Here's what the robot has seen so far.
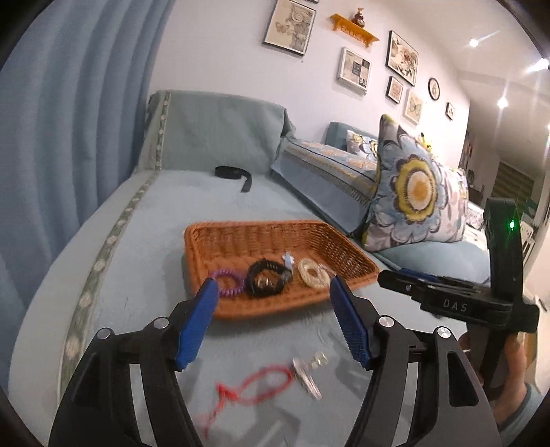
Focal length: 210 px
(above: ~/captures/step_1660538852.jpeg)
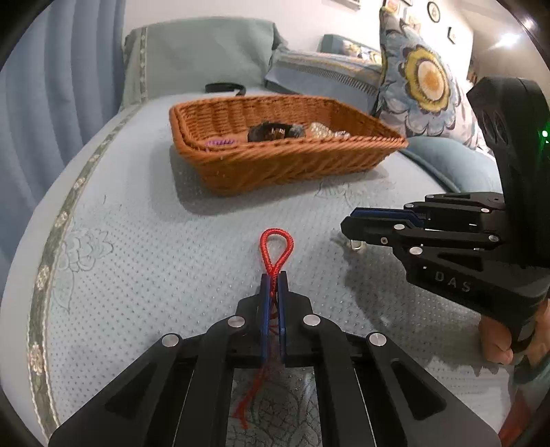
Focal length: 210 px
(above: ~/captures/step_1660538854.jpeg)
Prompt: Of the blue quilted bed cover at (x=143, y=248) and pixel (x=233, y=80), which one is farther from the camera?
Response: pixel (x=233, y=80)

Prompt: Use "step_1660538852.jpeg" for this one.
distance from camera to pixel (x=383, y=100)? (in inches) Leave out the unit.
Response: 56.9

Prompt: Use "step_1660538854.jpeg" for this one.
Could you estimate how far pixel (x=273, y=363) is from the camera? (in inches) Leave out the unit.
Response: 4.0

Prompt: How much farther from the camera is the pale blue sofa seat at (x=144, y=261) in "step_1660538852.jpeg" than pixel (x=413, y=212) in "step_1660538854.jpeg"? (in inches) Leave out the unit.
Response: 7.5

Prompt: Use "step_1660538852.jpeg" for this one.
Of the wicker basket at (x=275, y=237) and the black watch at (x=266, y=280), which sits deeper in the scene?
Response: wicker basket

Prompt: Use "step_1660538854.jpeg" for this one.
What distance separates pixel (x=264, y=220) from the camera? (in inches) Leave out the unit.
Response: 7.2

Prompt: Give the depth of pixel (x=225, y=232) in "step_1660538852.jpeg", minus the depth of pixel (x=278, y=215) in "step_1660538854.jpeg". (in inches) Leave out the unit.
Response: 6.8

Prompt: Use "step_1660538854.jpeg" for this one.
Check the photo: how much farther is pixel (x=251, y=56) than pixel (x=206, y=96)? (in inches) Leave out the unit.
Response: 6.1

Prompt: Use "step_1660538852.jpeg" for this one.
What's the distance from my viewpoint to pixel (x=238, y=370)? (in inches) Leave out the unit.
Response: 7.6

